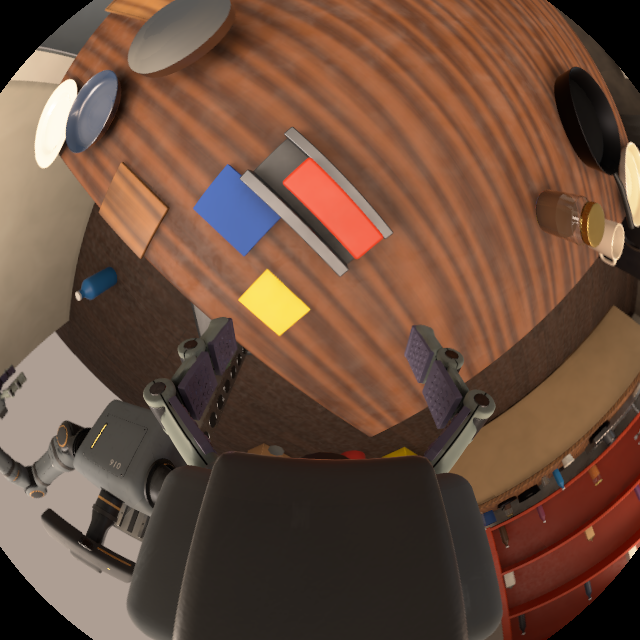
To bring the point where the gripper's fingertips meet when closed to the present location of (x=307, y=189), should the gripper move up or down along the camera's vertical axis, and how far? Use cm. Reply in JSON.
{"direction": "up", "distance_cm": 15.6}

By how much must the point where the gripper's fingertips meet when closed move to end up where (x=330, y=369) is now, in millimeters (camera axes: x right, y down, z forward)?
(20, 89, 326)

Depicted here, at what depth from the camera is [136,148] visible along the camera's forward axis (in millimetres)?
247

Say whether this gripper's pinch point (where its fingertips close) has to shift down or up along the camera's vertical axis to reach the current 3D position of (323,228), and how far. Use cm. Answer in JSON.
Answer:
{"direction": "up", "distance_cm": 14.2}

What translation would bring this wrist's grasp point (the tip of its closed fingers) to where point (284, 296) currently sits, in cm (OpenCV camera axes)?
(-6.0, -4.9, 24.6)

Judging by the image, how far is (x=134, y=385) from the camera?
1.82 m

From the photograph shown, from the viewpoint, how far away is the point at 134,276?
49.56 inches

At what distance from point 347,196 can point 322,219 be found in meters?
0.04

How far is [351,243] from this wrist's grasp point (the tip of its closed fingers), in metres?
0.17

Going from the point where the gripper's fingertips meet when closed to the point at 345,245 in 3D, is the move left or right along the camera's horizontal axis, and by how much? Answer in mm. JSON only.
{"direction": "right", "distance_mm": 29}

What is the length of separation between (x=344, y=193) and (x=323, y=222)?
0.137 ft

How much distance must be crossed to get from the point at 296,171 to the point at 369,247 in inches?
4.85

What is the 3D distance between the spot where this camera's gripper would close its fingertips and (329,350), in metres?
0.31

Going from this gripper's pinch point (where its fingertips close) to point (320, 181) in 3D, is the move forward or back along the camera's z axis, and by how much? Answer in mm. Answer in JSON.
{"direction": "forward", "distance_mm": 92}

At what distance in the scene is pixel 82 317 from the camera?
4.716 feet

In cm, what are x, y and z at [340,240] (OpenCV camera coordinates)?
(2.4, -9.3, 26.6)

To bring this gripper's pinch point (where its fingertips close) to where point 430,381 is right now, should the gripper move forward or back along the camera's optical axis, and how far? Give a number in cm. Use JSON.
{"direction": "back", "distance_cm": 3.4}

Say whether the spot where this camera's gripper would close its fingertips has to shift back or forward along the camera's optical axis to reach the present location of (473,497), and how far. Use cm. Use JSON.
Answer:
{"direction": "back", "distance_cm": 10.4}

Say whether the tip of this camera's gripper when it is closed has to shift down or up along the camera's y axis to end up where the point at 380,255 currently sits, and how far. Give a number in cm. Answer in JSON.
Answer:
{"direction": "up", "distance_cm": 11.0}

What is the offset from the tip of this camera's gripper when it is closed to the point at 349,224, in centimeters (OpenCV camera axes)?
(3.3, -12.0, 11.6)
